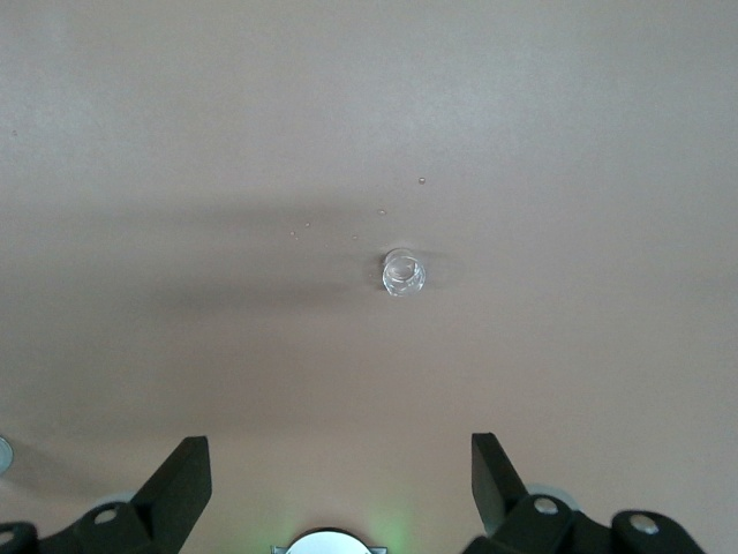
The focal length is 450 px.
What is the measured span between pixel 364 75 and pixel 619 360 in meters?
0.52

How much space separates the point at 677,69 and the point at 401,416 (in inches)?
22.54

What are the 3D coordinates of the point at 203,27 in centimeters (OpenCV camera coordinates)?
(-19.6, -29.3, 51.5)

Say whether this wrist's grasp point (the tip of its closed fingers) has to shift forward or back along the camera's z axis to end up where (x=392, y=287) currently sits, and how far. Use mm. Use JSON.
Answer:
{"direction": "forward", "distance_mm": 439}

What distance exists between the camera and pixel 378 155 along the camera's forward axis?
1.827ft

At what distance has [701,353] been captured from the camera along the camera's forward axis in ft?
2.09

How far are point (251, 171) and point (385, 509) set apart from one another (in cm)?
55.1

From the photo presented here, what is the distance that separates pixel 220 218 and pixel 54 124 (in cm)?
22.7

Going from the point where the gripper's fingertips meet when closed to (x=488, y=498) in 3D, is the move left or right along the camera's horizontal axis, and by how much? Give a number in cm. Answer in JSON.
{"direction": "right", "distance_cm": 4.5}

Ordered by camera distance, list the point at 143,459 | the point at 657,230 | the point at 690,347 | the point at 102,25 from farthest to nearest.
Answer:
1. the point at 143,459
2. the point at 690,347
3. the point at 657,230
4. the point at 102,25

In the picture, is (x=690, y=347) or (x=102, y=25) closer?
(x=102, y=25)

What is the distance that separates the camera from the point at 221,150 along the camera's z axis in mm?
553

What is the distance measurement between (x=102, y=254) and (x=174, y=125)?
199 mm

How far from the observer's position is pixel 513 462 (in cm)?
68.4

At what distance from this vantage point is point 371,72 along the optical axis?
53.0 centimetres

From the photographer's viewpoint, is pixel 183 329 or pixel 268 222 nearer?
pixel 268 222

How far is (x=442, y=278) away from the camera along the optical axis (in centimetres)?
60.2

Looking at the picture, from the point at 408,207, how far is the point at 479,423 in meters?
0.34

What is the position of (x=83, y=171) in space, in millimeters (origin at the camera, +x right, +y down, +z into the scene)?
(-364, -136, 559)

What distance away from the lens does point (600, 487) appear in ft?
2.29

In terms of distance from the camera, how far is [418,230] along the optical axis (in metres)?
0.58

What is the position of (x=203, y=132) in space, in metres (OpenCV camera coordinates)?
(-0.207, -0.181, 0.547)

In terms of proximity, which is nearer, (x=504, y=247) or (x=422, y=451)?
(x=504, y=247)

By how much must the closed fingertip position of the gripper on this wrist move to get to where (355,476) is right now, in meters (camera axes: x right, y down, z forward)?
(-0.014, 0.245, 0.524)

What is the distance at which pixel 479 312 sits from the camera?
61.5cm

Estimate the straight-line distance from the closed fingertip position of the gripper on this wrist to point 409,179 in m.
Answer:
0.45

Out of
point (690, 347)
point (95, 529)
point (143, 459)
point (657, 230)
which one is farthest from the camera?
point (143, 459)
